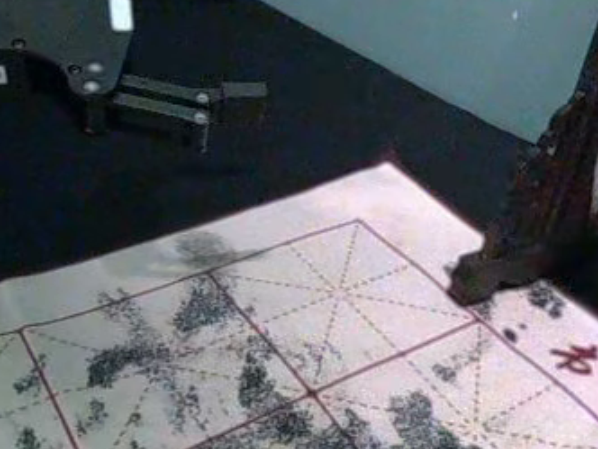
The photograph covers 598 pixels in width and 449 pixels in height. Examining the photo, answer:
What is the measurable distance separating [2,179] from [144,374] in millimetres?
192

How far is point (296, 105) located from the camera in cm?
53.8

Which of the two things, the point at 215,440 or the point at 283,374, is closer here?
the point at 215,440

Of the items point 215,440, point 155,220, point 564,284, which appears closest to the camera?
point 215,440

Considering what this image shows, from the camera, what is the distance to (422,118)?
0.527m

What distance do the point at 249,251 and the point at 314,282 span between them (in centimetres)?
4.2

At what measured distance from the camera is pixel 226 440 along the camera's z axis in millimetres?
280

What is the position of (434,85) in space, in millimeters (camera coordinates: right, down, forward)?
(104, -105, 563)

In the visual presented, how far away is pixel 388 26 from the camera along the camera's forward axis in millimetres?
592

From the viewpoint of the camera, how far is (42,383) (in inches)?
11.76

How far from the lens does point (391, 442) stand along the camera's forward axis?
0.925 ft

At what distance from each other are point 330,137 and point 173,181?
0.118 meters

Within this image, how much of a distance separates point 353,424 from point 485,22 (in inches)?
13.06

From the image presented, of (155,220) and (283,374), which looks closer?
(283,374)

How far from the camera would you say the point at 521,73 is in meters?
0.494

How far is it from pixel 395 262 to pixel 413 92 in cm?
21.9

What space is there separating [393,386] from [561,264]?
0.126 metres

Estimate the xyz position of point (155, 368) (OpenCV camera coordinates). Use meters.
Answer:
(-0.064, 0.064, 0.311)

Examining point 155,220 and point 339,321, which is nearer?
point 339,321

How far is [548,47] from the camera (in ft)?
1.552

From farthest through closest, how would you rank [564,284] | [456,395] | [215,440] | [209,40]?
1. [209,40]
2. [564,284]
3. [456,395]
4. [215,440]

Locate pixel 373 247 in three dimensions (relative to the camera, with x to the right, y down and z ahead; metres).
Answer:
(0.041, 0.014, 0.393)

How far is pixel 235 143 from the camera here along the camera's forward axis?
0.486m
